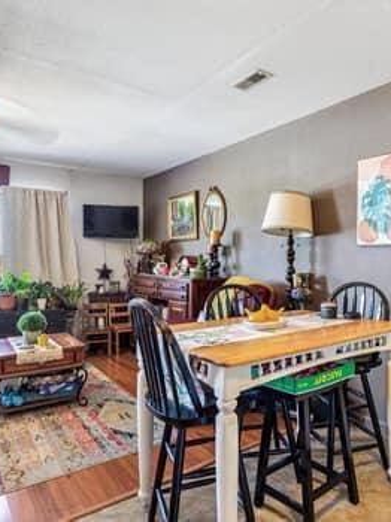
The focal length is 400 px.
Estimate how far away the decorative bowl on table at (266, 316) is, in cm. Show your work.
Edge pixels: (247, 316), (283, 316)
Physical size ≈ 20.1 cm
Apparent size = 283 - 247 = 36 px
Distance = focal length × physical size / apparent size = 400 × 20.1 / 36 = 223.3 cm
